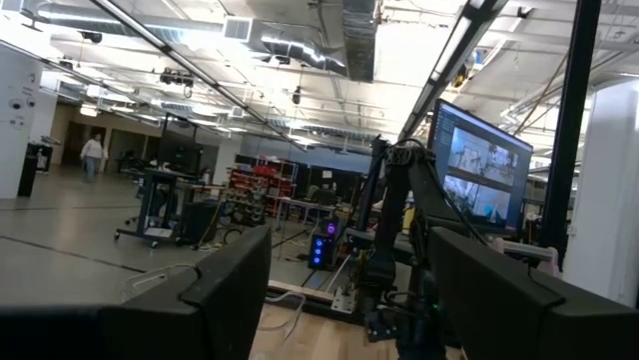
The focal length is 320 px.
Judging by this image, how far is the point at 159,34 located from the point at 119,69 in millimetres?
1573

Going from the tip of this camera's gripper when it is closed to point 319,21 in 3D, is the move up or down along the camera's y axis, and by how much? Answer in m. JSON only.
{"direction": "up", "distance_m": 1.589}

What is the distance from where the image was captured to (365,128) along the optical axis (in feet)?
15.56

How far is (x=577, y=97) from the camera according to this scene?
25.03 inches

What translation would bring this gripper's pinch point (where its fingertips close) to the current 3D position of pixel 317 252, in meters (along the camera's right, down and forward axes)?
(-0.065, 0.695, 3.236)

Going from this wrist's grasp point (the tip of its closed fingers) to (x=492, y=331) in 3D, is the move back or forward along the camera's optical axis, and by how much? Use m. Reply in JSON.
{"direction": "back", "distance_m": 0.036}

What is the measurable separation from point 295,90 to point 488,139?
12.250ft

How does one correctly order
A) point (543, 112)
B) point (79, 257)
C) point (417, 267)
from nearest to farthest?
1. point (417, 267)
2. point (79, 257)
3. point (543, 112)

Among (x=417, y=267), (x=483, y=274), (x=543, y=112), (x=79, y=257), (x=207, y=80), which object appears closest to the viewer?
(x=483, y=274)

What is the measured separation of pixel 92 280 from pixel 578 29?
2703 millimetres

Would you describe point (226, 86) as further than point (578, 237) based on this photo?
Yes

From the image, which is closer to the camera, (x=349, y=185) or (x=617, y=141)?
(x=617, y=141)

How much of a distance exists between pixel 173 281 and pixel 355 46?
3.30 metres

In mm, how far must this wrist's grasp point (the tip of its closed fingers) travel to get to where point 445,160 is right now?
918

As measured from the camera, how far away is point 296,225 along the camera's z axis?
4456 millimetres

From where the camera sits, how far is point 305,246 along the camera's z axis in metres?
3.74

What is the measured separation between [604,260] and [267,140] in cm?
390.5

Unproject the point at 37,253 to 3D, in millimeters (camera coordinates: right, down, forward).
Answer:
(-2089, 514, 2344)

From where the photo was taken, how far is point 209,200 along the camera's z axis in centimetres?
347.8

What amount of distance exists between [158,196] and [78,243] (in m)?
0.74

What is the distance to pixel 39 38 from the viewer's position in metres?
3.89

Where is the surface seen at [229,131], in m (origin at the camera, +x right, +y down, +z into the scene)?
(-1.330, -0.737, 4.611)

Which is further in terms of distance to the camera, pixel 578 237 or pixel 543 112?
pixel 543 112

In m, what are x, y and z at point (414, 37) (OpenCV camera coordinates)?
(0.880, -1.383, 3.057)

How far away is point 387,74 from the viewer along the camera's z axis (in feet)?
12.56

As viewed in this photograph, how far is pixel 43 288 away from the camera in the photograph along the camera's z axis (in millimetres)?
1932

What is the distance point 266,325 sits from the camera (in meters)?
0.50
